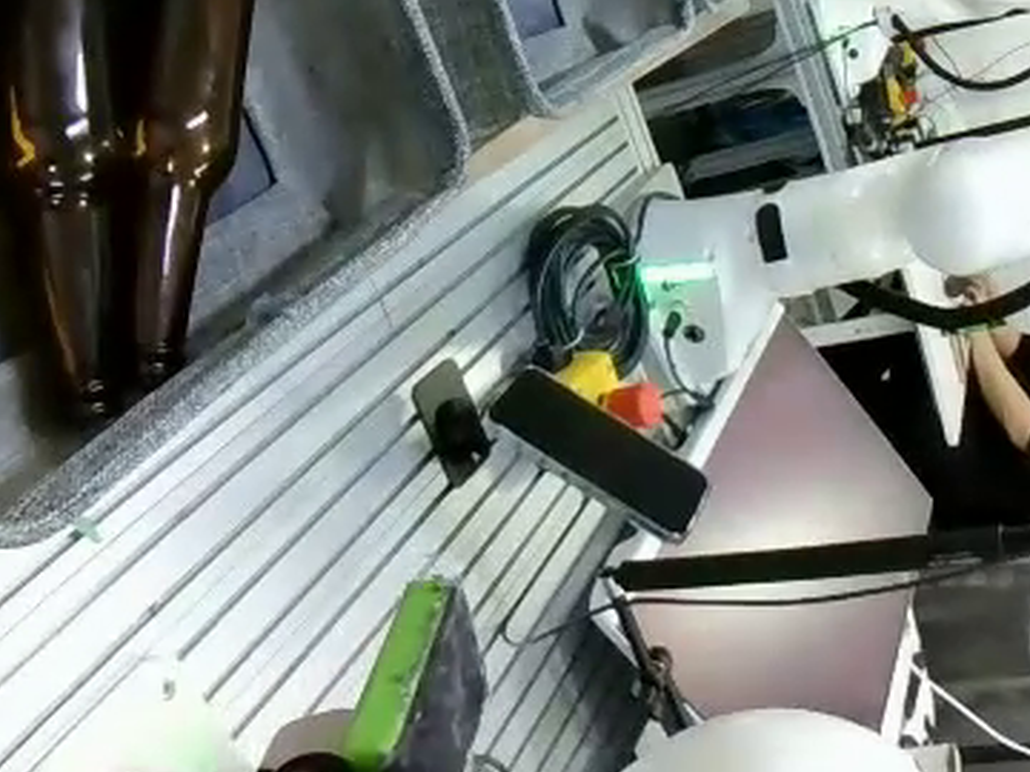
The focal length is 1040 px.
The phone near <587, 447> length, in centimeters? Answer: 16.0
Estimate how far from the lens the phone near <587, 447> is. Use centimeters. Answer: 72.3
